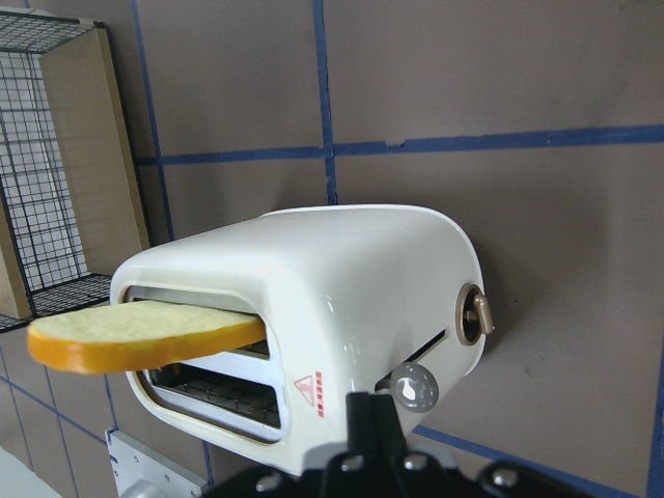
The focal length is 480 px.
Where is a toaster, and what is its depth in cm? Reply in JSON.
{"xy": [367, 298], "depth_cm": 24.0}
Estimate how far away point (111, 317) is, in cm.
25.8
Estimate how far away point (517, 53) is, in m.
0.294
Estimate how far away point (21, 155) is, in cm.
68.3
